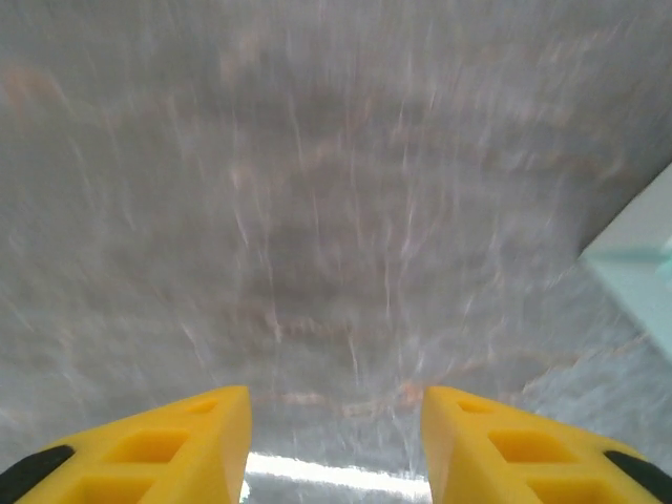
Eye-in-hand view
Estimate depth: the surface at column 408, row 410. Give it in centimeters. 16.1 centimeters.
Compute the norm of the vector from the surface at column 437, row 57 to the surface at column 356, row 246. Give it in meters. 0.081 meters.
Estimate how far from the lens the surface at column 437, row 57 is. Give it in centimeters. 16.2 centimeters.
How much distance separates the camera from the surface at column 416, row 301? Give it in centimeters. 16.1 centimeters.
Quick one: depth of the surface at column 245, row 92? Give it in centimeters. 15.5 centimeters.
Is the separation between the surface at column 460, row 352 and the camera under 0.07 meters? No.
